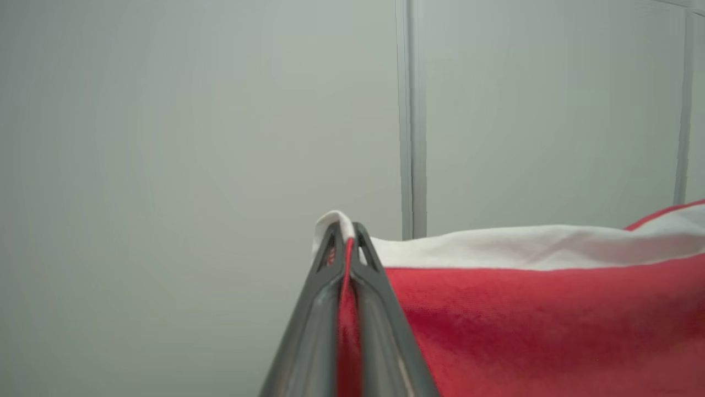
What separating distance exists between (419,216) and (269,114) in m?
0.441

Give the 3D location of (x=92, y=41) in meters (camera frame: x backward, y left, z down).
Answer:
(-0.475, 0.491, -0.324)

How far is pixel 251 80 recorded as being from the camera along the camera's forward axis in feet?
1.843

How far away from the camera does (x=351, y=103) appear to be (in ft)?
2.048

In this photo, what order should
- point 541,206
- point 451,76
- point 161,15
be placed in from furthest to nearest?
point 541,206 > point 451,76 > point 161,15

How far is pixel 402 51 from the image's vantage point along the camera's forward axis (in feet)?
2.064

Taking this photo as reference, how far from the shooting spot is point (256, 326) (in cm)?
62.1

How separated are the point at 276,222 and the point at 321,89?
317mm

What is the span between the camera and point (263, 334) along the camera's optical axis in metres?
0.627

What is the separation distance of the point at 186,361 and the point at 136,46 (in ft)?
2.179

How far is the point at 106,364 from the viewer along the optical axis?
1.775 feet

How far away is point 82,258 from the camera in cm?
51.1

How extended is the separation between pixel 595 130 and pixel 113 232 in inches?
47.07

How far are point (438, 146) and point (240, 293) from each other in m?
0.582

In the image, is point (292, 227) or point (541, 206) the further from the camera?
point (541, 206)

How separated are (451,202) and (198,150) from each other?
0.606 m

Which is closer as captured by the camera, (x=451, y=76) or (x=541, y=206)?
(x=451, y=76)

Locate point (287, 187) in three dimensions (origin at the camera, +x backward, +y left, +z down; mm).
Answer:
(-609, 147, -56)

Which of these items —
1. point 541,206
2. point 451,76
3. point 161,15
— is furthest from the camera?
point 541,206

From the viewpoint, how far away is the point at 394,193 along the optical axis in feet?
2.232

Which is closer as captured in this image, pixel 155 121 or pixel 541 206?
pixel 155 121

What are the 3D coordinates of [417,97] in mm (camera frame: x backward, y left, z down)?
(-646, -159, -276)

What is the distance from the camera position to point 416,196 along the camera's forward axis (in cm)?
69.8
